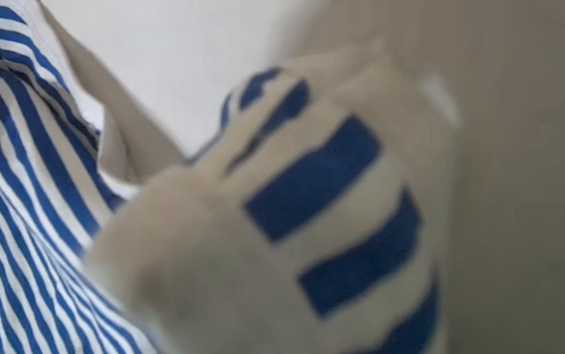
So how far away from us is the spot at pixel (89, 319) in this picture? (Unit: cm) around 13 cm
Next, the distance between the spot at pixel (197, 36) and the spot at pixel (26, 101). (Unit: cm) around 9 cm
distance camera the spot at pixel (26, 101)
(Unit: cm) around 13 cm
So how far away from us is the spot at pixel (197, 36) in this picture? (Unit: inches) around 3 in
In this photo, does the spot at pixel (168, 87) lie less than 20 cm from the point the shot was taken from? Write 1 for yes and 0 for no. 1
